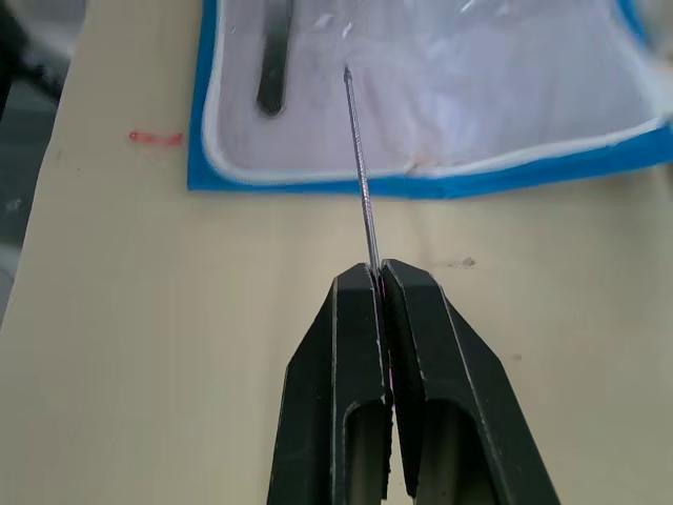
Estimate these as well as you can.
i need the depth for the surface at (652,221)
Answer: approx. 6.6in
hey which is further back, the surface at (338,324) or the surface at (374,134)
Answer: the surface at (374,134)
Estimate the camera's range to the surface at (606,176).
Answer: approx. 6.8in
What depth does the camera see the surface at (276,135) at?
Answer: approx. 6.2in
